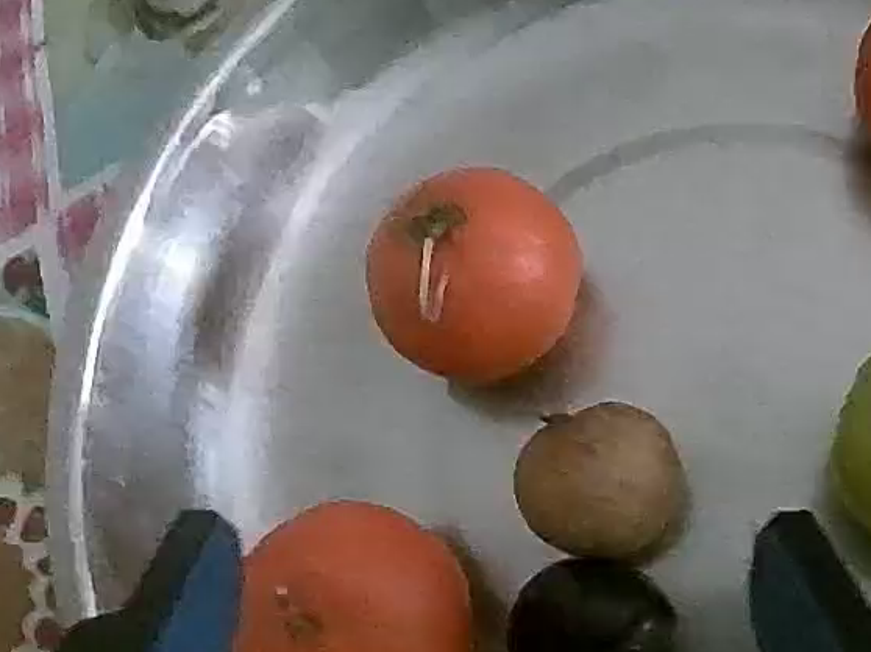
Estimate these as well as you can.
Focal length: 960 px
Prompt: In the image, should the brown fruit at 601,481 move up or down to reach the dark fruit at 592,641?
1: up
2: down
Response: 2

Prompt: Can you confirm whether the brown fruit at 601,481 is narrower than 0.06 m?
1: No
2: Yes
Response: 2

